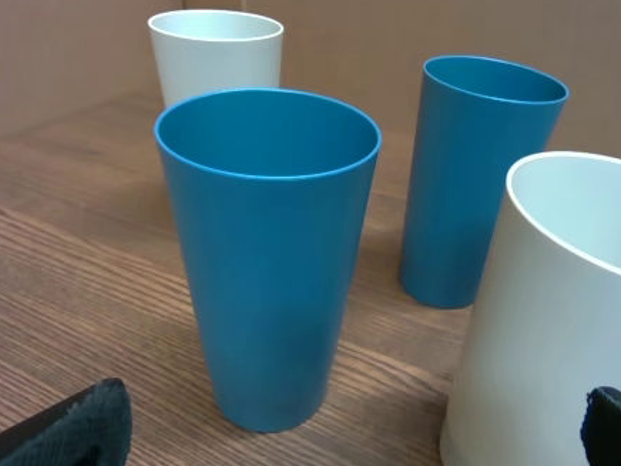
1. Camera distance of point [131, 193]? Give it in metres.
0.459 metres
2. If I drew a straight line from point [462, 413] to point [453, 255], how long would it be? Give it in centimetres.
12.8 centimetres
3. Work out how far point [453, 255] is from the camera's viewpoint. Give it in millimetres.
313 millimetres
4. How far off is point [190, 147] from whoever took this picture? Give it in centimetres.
21.6 centimetres
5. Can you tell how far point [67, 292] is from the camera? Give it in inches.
13.6 inches
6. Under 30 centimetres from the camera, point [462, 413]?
yes
